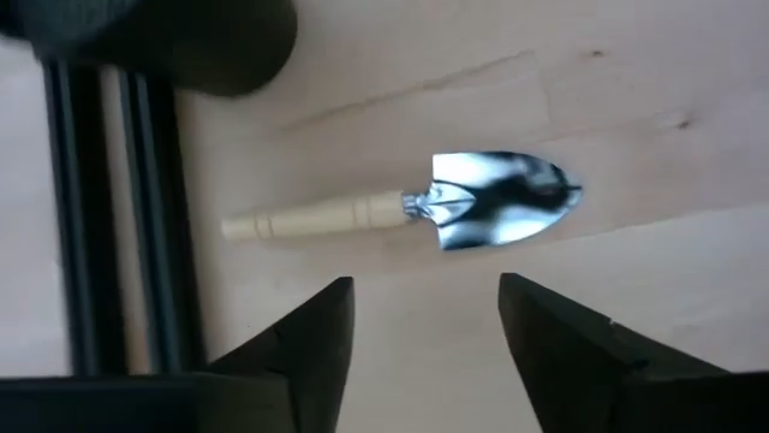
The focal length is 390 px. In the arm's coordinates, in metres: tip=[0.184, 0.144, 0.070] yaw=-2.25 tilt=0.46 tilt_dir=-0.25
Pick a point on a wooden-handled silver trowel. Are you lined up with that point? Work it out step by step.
Wooden-handled silver trowel: at (481, 206)
Going straight down, the gripper lands at: (443, 271)
Offset right in the picture ~ 0.018 m
Offset up in the picture ~ 0.030 m
Picture right, in the arm's axes = (cos(yaw), sin(yaw)) = (cos(-2.25), sin(-2.25)) = (-0.628, -0.778)
Picture up, in the arm's axes = (-sin(yaw), cos(yaw)) = (0.778, -0.628)
Move = offset right * picture right + offset up * picture up = 0.018 * (-0.628, -0.778) + 0.030 * (0.778, -0.628) = (0.012, -0.033) m
Target = tip + move = (0.184, 0.144) + (0.012, -0.033) = (0.196, 0.111) m
Length of the move = sqrt(0.012**2 + (-0.033)**2) = 0.035 m
Lined up (within 0.02 m)? 0.035 >= 0.02, so no
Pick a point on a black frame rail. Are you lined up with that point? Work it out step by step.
Black frame rail: at (95, 217)
Going straight down, the gripper lands at: (443, 271)
Offset right in the picture ~ -0.188 m
Offset up in the picture ~ 0.029 m
Picture right, in the arm's axes = (cos(yaw), sin(yaw)) = (cos(-2.25), sin(-2.25)) = (-0.628, -0.778)
Picture up, in the arm's axes = (-sin(yaw), cos(yaw)) = (0.778, -0.628)
Move = offset right * picture right + offset up * picture up = -0.188 * (-0.628, -0.778) + 0.029 * (0.778, -0.628) = (0.141, 0.128) m
Target = tip + move = (0.184, 0.144) + (0.141, 0.128) = (0.325, 0.272) m
Length of the move = sqrt(0.141**2 + 0.128**2) = 0.190 m
Lined up (within 0.02 m)? 0.190 >= 0.02, so no
